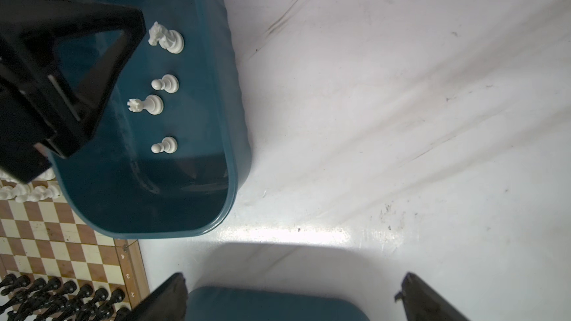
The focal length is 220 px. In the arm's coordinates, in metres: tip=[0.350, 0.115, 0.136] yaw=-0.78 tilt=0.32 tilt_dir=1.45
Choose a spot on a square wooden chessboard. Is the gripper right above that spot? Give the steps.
Square wooden chessboard: pixel (42, 242)
Spot straight below the gripper: (315, 187)
Gap right in the picture ~ -0.350 m
Gap up in the picture ~ -0.089 m
Picture right, in the arm's axes = (cos(yaw), sin(yaw)) = (cos(-0.78), sin(-0.78)) = (0.711, -0.703)
Picture up, in the arm's axes = (-sin(yaw), cos(yaw)) = (0.703, 0.711)
Move = gap right * picture right + gap up * picture up = -0.350 * (0.711, -0.703) + (-0.089) * (0.703, 0.711) = (-0.311, 0.183) m
Target = tip + move = (0.350, 0.115) + (-0.311, 0.183) = (0.039, 0.298) m
Distance to move = sqrt((-0.311)**2 + 0.183**2) = 0.361 m
Lined up (within 0.02 m)? 0.361 >= 0.02, so no
